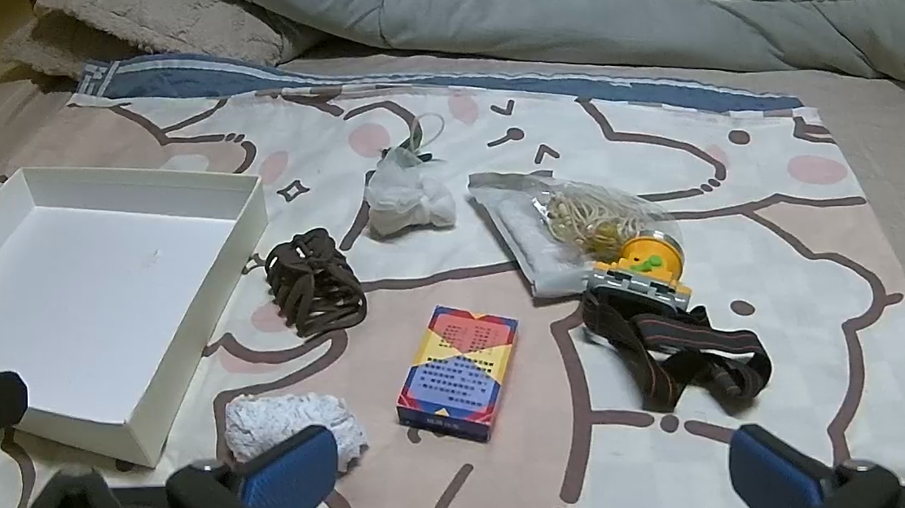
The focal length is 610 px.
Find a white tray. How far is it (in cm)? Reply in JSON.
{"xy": [93, 282], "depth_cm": 43.7}
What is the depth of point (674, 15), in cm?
76.6
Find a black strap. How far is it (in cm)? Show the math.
Pixel: (731, 363)
Endpoints: (661, 409), (682, 312)
Apparent size = sqrt((682 - 661)^2 + (409 - 312)^2) = 99 px
Actual size ≈ 6.7 cm
Depth = focal length * actual size / apparent size = 610 * 6.7 / 99 = 41.3 cm
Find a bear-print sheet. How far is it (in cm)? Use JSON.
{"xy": [586, 492], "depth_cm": 34.5}
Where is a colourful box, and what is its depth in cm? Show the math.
Pixel: (450, 392)
Endpoints: (415, 360), (502, 383)
Apparent size = sqrt((502 - 415)^2 + (383 - 360)^2) = 90 px
Actual size ≈ 6.0 cm
Depth = focal length * actual size / apparent size = 610 * 6.0 / 90 = 40.7 cm
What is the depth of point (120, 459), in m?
0.326
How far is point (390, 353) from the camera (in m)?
0.414
